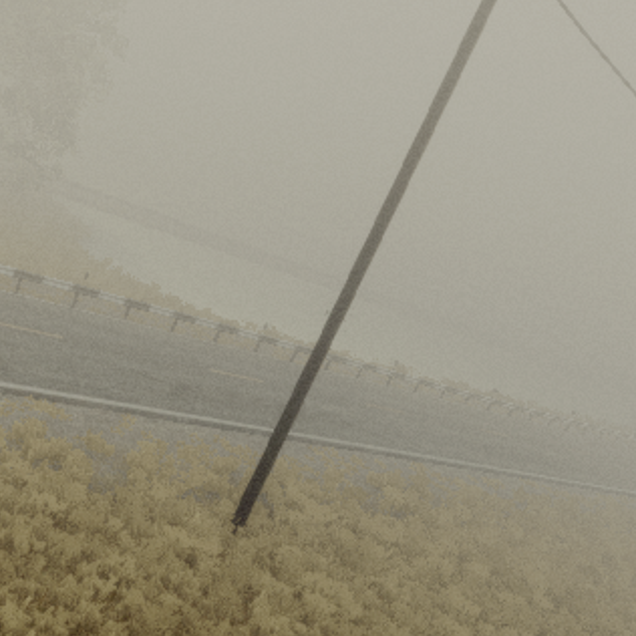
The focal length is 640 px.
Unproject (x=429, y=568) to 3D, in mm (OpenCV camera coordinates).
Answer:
(2357, 5534, 14307)

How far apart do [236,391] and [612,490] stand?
20181 mm

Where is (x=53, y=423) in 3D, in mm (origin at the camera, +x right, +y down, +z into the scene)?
(-5870, 2341, 13389)

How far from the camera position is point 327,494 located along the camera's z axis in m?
15.8

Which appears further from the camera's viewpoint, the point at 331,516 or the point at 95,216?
the point at 95,216

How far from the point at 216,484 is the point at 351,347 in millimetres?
28611

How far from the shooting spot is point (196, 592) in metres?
10.1

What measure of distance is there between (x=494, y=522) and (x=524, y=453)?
1120 cm

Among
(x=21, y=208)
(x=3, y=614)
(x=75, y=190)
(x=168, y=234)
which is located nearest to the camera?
(x=3, y=614)

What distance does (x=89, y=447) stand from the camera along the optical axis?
13.1 meters

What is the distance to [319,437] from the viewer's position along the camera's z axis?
20.0 m

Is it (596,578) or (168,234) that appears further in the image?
(168,234)

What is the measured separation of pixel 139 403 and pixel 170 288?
18738 millimetres

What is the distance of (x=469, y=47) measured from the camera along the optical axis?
11.1m

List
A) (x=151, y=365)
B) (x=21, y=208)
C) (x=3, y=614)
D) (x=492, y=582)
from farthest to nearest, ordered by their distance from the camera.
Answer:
(x=21, y=208) → (x=151, y=365) → (x=492, y=582) → (x=3, y=614)

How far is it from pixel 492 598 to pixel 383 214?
28.7 feet

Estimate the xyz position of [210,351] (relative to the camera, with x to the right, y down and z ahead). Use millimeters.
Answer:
(-4106, 1276, 23556)

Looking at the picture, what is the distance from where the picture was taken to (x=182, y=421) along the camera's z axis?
16.6m

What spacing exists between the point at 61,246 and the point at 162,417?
1653 cm

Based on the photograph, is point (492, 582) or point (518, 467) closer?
point (492, 582)

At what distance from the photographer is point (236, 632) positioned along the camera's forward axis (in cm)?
982
